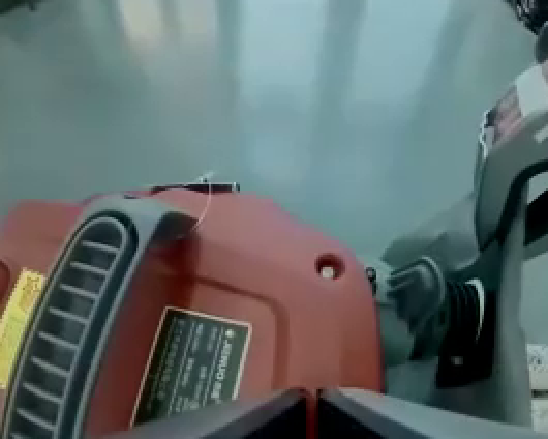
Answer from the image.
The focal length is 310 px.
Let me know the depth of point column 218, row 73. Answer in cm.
89.0 cm

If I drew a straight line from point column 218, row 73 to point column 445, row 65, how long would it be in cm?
74.3 cm

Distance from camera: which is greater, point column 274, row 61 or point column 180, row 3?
point column 180, row 3

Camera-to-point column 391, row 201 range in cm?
64.7 cm

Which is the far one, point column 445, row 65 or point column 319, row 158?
point column 445, row 65

